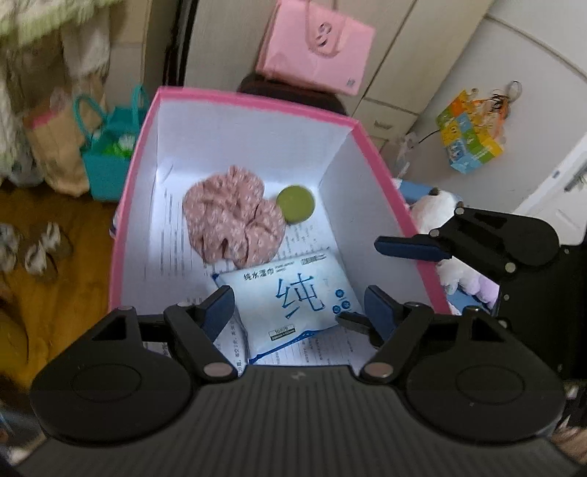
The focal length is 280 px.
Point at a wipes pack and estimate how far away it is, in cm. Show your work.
Pixel: (294, 297)
Edge pixels: (273, 261), (307, 337)
Span in the image = sqrt((307 - 273)**2 + (337 - 261)**2) = 83 px
True span ~ 7.2 cm
Distance = focal length * true span / span in the image = 280 * 7.2 / 83 = 24.3 cm
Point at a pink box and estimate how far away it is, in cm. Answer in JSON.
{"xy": [382, 173], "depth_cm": 23.8}
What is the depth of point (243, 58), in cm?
76.3
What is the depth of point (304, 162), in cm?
30.1
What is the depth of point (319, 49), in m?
0.684
